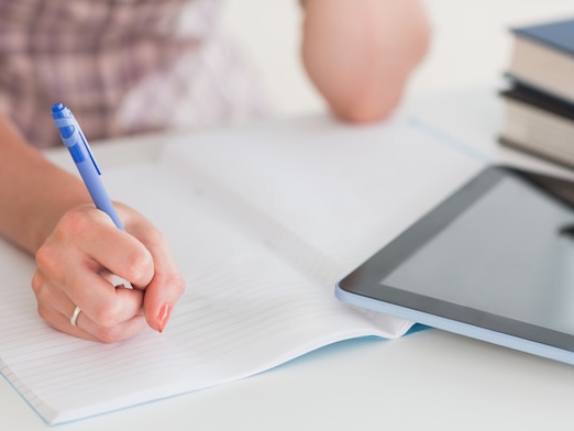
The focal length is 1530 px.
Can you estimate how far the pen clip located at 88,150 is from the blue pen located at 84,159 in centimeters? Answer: 0.8 centimetres.
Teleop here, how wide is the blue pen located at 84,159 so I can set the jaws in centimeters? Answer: 1.2 centimetres.
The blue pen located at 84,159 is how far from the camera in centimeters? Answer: 96.6 centimetres.
